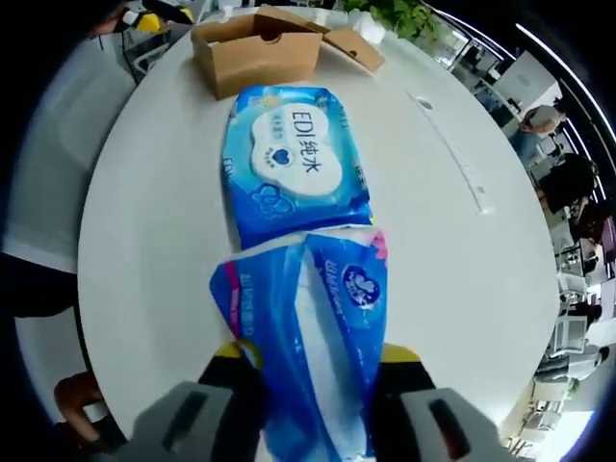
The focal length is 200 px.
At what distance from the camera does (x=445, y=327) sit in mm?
175

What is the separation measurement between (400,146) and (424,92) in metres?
0.29

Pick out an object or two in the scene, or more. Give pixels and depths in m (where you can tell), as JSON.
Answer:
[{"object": "wet-wipe pack", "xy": [294, 164], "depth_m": 0.149}, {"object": "blue tissue pack", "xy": [308, 337], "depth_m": 0.074}, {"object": "cardboard shoe box", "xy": [255, 53]}, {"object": "white table", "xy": [154, 221], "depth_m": 0.144}]

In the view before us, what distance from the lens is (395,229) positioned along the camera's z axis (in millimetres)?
191

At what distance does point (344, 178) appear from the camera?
0.511ft

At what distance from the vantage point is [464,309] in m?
0.19

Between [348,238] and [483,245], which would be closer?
[348,238]

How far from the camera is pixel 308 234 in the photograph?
0.09m

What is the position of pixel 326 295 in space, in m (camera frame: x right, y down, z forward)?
(0.004, 0.019, 0.079)

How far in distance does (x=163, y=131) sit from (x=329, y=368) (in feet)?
0.98

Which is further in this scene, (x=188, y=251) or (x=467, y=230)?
(x=467, y=230)

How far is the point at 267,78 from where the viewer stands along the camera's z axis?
0.674ft

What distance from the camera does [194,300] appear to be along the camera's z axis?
5.38 inches

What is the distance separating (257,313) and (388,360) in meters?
0.06

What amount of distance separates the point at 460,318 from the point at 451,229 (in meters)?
0.11

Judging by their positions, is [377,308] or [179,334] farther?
[179,334]

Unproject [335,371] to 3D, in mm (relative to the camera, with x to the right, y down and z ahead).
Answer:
(7, 50, 71)

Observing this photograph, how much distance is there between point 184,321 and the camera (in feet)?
0.42
